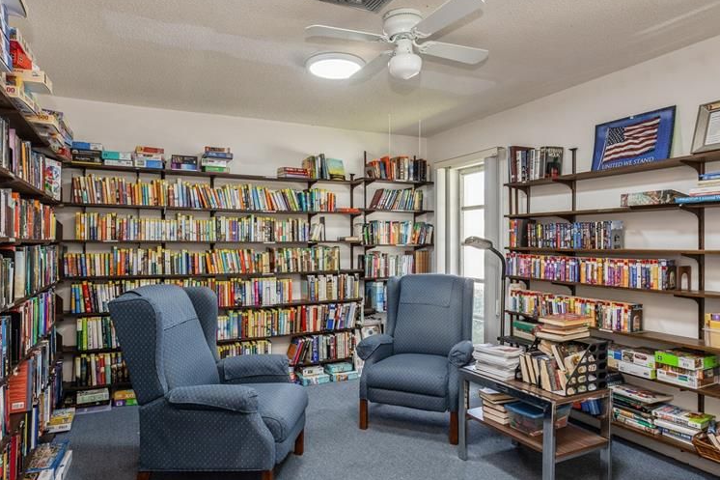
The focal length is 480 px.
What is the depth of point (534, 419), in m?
2.666
